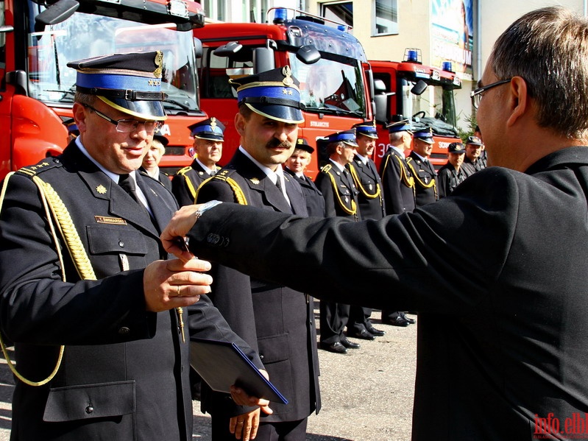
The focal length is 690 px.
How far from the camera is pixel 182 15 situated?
708 cm

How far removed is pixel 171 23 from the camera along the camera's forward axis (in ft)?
23.6

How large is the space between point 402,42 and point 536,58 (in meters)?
22.2

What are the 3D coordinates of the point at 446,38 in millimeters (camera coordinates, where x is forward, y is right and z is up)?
(23127, 5117, 6105)

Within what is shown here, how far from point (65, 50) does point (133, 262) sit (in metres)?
4.25

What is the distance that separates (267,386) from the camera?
2.22m

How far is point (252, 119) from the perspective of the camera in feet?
11.4

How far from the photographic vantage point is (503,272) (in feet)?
4.49

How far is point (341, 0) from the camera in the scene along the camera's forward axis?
23839mm

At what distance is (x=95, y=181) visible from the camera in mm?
2279

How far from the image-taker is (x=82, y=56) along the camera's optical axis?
6036 millimetres

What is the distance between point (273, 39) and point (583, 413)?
831 cm

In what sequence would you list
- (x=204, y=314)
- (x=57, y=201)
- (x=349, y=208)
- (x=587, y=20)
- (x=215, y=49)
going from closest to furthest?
1. (x=587, y=20)
2. (x=57, y=201)
3. (x=204, y=314)
4. (x=349, y=208)
5. (x=215, y=49)

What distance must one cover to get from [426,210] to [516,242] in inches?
7.5

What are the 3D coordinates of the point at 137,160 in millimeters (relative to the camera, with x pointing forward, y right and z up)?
(2380, -539, 206)

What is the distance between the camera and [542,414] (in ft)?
4.61

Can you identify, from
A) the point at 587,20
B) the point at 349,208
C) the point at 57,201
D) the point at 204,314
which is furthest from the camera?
the point at 349,208

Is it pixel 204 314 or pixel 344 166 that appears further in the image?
pixel 344 166

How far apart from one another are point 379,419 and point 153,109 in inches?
129

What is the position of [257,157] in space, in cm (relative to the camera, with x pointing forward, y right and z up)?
(341, -18, 31)

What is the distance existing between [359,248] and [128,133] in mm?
1200

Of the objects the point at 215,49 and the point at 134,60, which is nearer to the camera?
the point at 134,60
